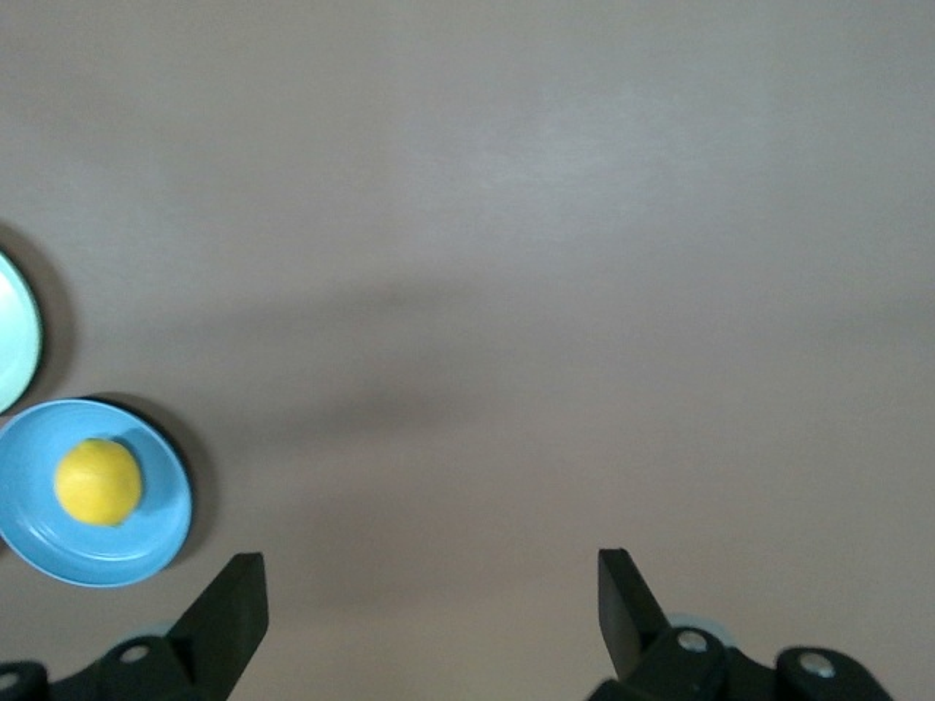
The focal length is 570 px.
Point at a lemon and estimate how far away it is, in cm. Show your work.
Location: (98, 481)
Edge pixels: (68, 452), (129, 513)
Span in the image = √((129 − 68)² + (513 − 452)²) = 86 px
Physical span ≈ 7.8 cm
Distance from the camera = focal length × physical span ÷ span in the image = 570 × 7.8 ÷ 86 = 51.7 cm
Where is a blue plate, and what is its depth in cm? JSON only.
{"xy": [92, 555], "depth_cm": 57.3}
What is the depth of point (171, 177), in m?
0.500
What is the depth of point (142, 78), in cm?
48.3
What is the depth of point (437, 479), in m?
0.556
